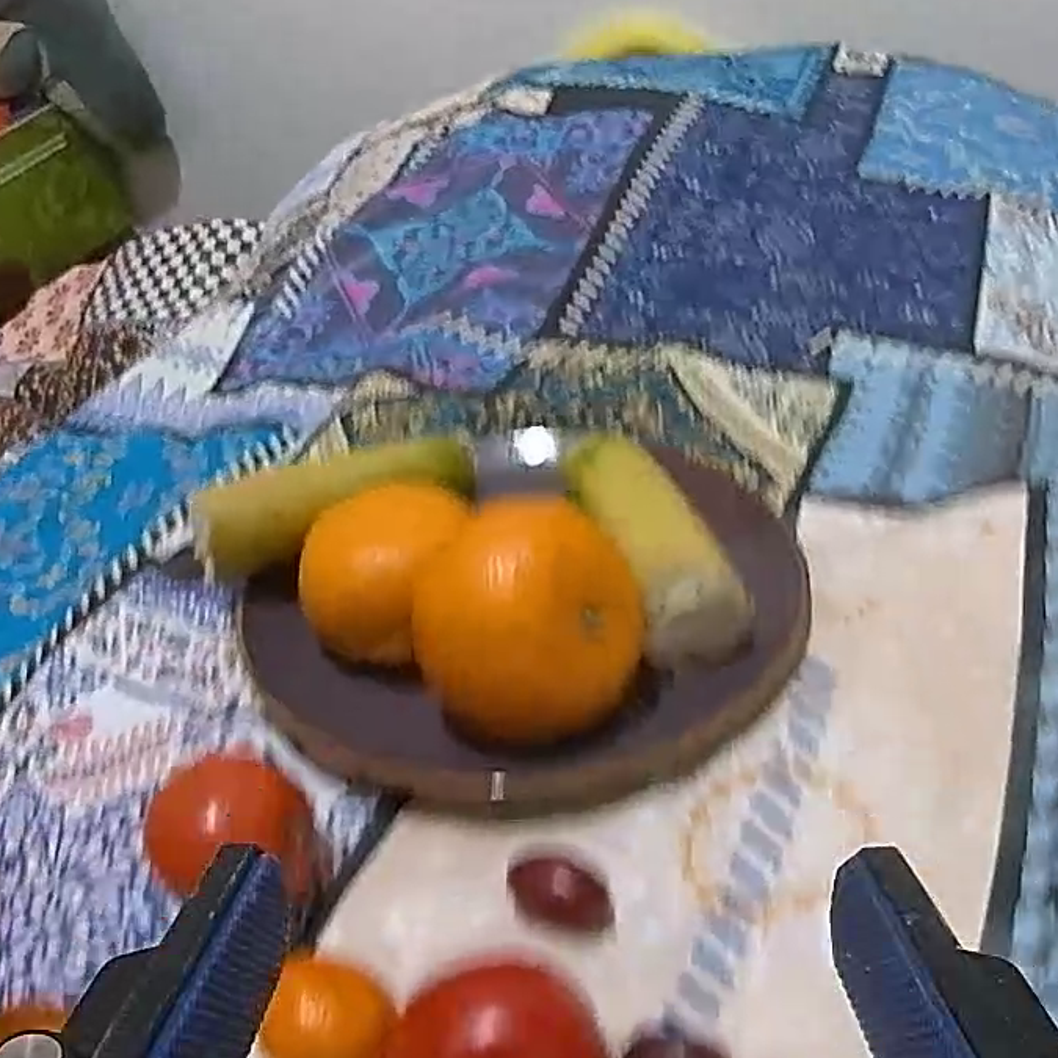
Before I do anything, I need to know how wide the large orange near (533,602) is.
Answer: It's about 2.6 inches across.
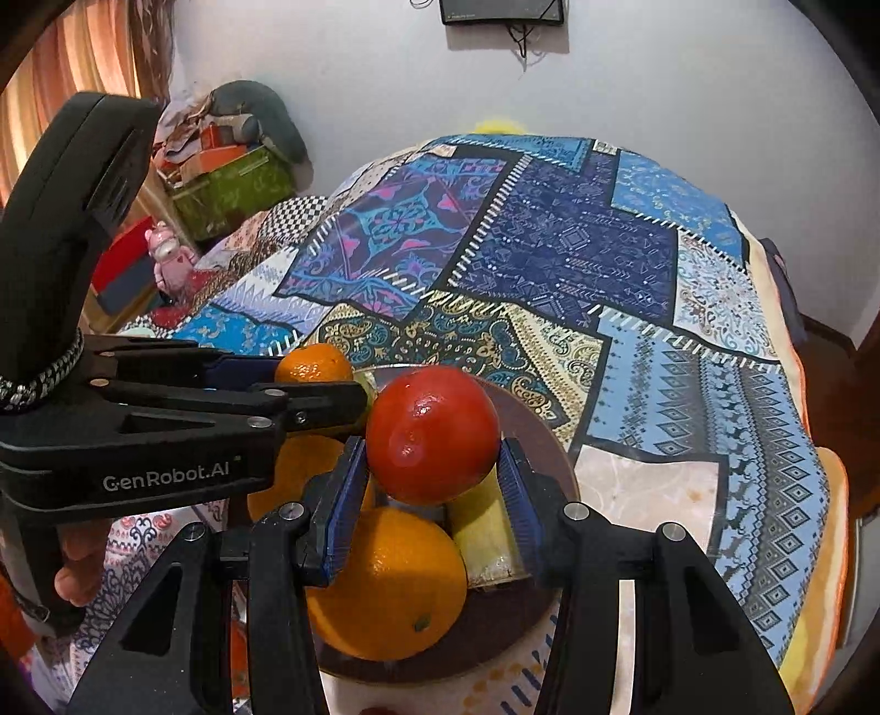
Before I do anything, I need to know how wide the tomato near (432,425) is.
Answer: It's about 1.8 inches across.
